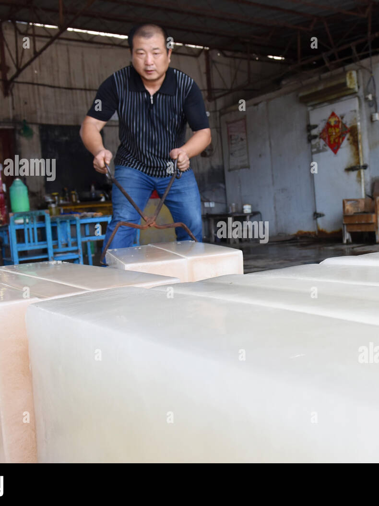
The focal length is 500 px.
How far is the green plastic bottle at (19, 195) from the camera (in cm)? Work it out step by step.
Edges: (17, 177), (20, 212)
Real span ≈ 38.8 cm
Span in pixels = √((20 - 17)² + (212 - 177)²) = 35 px
Depth = focal length × real span / span in pixels = 500 × 38.8 / 35 = 554.3 cm
